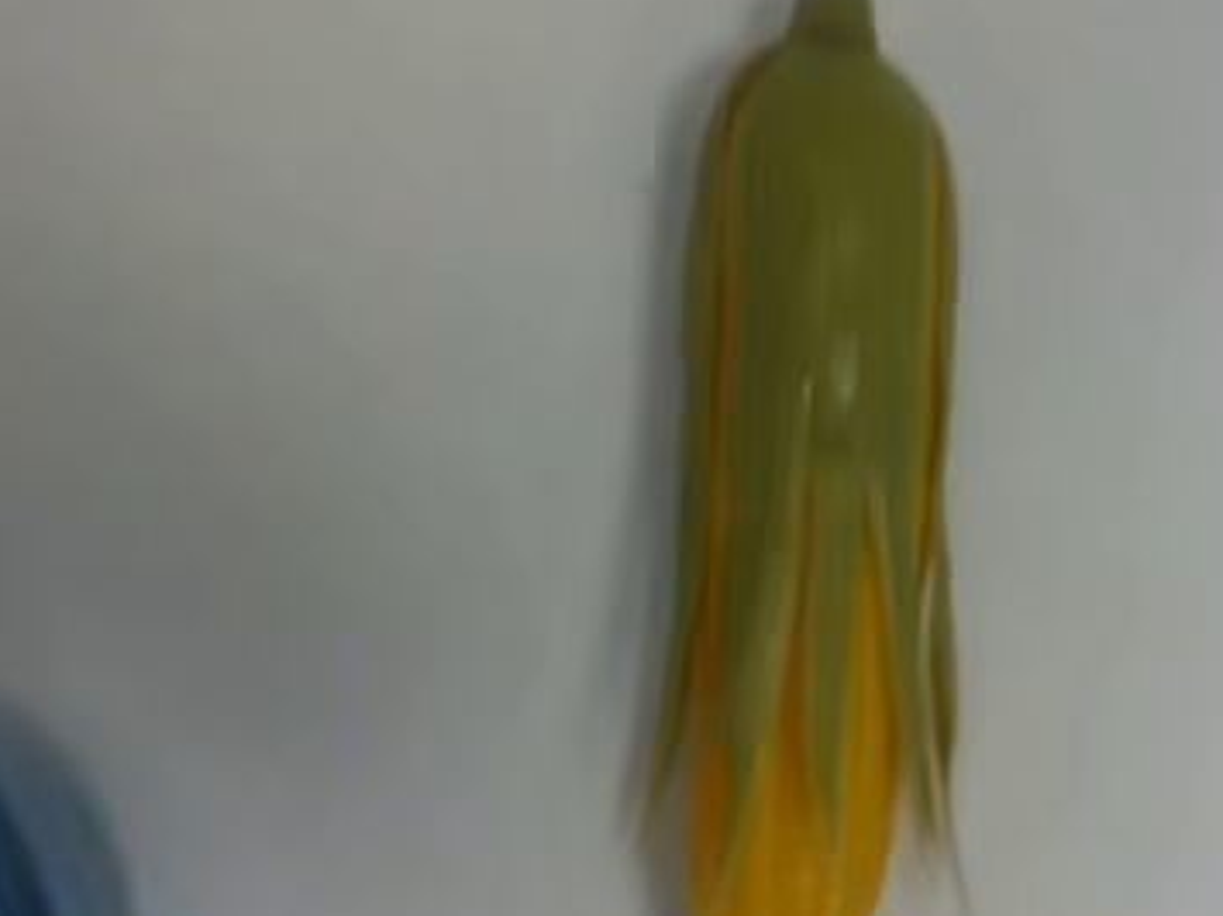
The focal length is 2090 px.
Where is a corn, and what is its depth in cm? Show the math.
Position in the image: (814, 476)
Endpoints: (680, 507), (946, 514)
Apparent size = √((946 - 680)² + (514 - 507)²) = 266 px
Physical size ≈ 4.9 cm
Depth = focal length · physical size / apparent size = 2090 · 4.9 / 266 = 38.5 cm
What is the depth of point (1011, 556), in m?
0.410
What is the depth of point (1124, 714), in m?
0.406
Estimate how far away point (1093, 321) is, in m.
0.418
